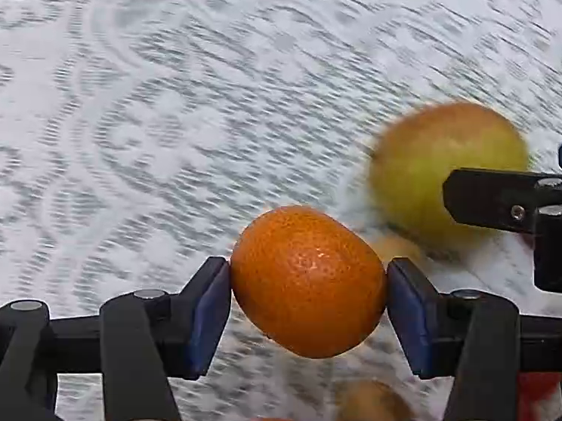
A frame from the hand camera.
(1) To slide the yellow fruit @ (418, 152) away from the centre of the photo, which side of it should you push on, right or left? Format: JSON
Solution: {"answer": "left"}
(2) Viewed upside down, would the orange @ (309, 281) look lower in the photo than the yellow fruit @ (418, 152)? Format: JSON
Solution: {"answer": "no"}
(3) If someone denied that the orange @ (309, 281) is farther from the camera than the yellow fruit @ (418, 152), would they be wrong or right? Format: JSON
Solution: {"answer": "right"}
(4) In standard image coordinates, where y grows downward, which of the yellow fruit @ (418, 152) or the orange @ (309, 281) has the larger y value? Format: JSON
Solution: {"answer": "the orange"}
(5) If the arm must approach the orange @ (309, 281) from the side without crossing over the yellow fruit @ (418, 152) in the image, should it come from the right or left? Format: JSON
Solution: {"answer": "left"}
